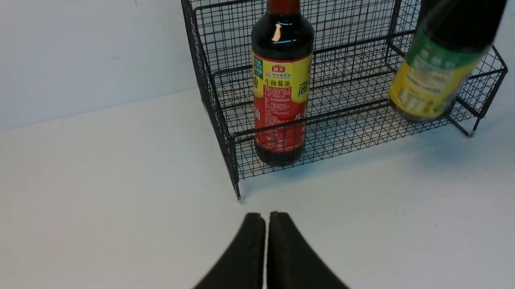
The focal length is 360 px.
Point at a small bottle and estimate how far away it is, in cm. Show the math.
Pixel: (456, 31)
Edges: (416, 34), (472, 70)
Apparent size = √((472 − 416)² + (70 − 34)²) = 67 px
True size ≈ 5.7 cm
Distance from the camera = focal length × true size / apparent size = 360 × 5.7 / 67 = 30.6 cm
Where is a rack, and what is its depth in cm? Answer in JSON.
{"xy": [365, 27], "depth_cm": 68.1}
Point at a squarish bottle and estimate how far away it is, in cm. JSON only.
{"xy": [283, 34], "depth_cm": 33.4}
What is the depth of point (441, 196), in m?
0.470
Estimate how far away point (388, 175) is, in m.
0.499
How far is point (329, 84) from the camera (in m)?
0.652
